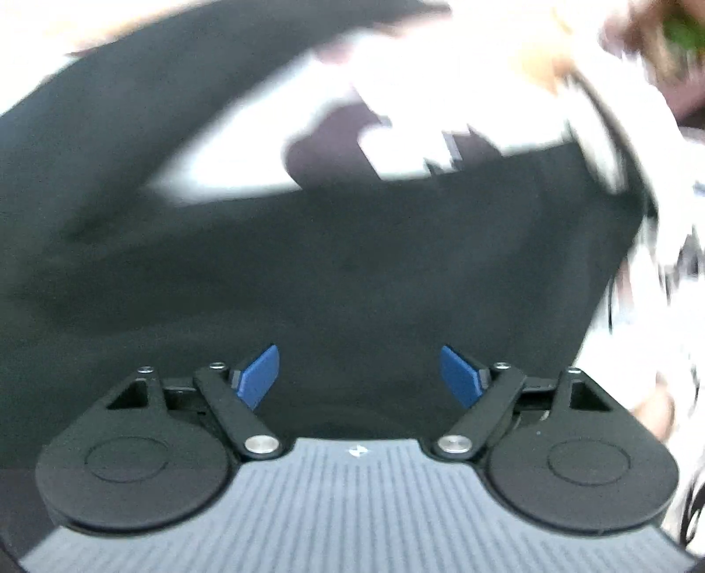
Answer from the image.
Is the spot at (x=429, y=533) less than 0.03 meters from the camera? No.
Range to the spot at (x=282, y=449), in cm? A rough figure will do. The depth is 6 centimeters.
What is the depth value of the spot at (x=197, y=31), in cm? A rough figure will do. Looks like 20 centimeters.
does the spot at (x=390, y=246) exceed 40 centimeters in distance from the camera No.
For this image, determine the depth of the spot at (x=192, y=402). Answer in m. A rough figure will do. 0.09 meters.
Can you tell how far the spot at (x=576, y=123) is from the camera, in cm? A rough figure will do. Its depth is about 40 centimeters.
